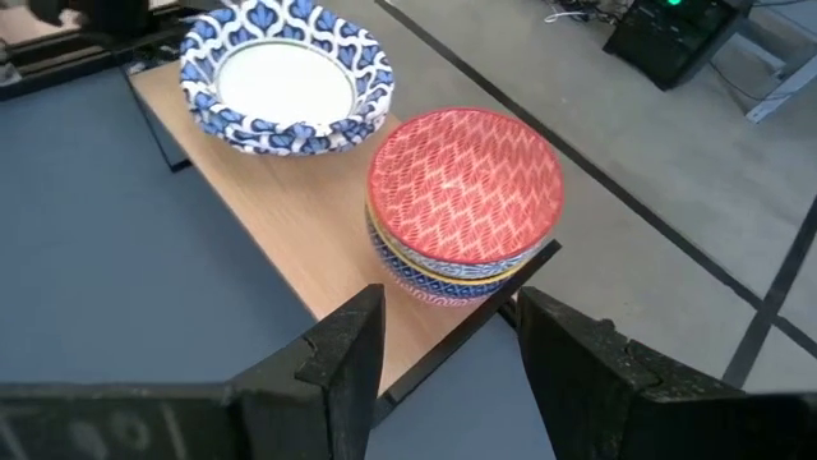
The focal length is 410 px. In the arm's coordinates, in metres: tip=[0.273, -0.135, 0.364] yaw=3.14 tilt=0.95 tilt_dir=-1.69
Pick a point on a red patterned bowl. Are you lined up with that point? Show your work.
Red patterned bowl: at (466, 192)
Spot straight below the gripper: (362, 448)
Offset right in the picture ≈ 0.041 m
Offset up in the picture ≈ 0.123 m
Picture right, in the arm's axes = (cos(yaw), sin(yaw)) = (cos(3.14), sin(3.14)) = (-1.000, 0.002)
Picture up, in the arm's axes = (-sin(yaw), cos(yaw)) = (-0.002, -1.000)
Move = offset right · picture right + offset up · picture up = 0.041 · (-1.000, 0.002) + 0.123 · (-0.002, -1.000) = (-0.041, -0.123) m
Target = tip + move = (0.273, -0.135) + (-0.041, -0.123) = (0.232, -0.258) m
Distance to move = √((-0.041)² + (-0.123)²) = 0.130 m
Lined up (within 0.02 m)? 0.130 ≥ 0.02, so no
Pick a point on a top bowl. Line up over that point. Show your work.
Top bowl: at (262, 42)
Spot straight below the gripper: (362, 448)
Offset right in the picture ≈ -0.142 m
Offset up in the picture ≈ 0.349 m
Picture right, in the arm's axes = (cos(yaw), sin(yaw)) = (cos(3.14), sin(3.14)) = (-1.000, 0.002)
Picture up, in the arm's axes = (-sin(yaw), cos(yaw)) = (-0.002, -1.000)
Move = offset right · picture right + offset up · picture up = -0.142 · (-1.000, 0.002) + 0.349 · (-0.002, -1.000) = (0.141, -0.349) m
Target = tip + move = (0.273, -0.135) + (0.141, -0.349) = (0.414, -0.484) m
Distance to move = √(0.141² + (-0.349)²) = 0.376 m
Already lined up (within 0.02 m)? 0.376 ≥ 0.02, so no
